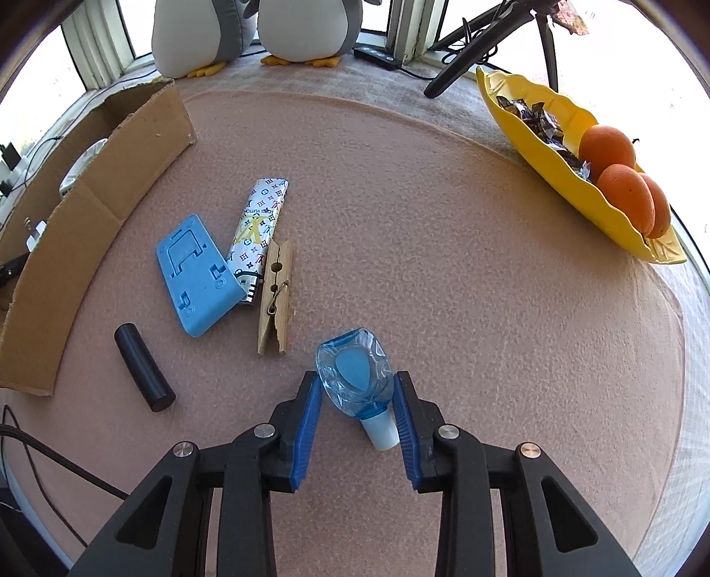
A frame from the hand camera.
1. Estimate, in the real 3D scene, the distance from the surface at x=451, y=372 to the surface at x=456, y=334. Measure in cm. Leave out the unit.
2.0
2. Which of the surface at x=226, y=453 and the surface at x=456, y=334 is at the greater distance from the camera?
surface at x=456, y=334
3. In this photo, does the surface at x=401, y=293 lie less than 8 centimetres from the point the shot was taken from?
no
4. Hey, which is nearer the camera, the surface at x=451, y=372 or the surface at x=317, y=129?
surface at x=451, y=372
